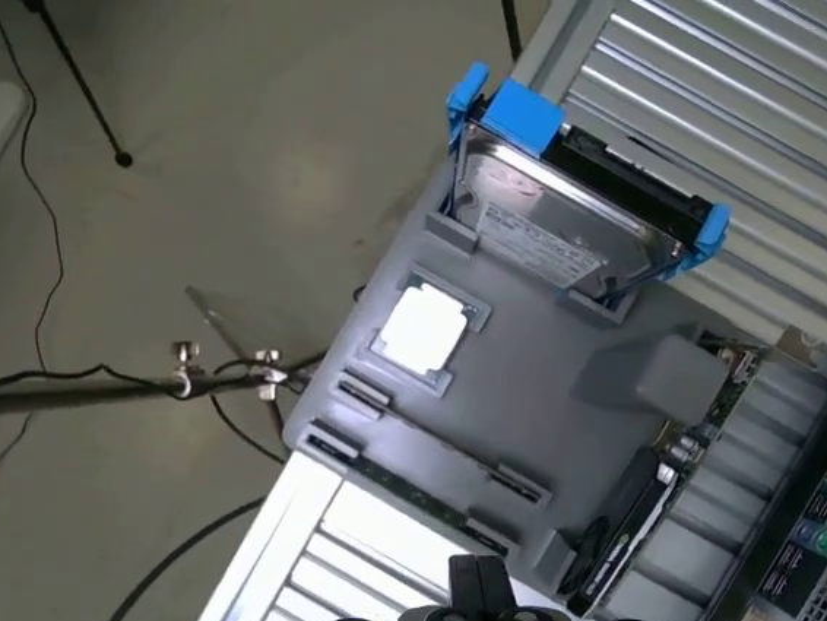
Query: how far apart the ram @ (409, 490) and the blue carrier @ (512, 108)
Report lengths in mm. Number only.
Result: 224
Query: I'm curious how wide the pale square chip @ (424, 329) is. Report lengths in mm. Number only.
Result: 42
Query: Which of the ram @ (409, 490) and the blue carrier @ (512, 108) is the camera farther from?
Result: ram
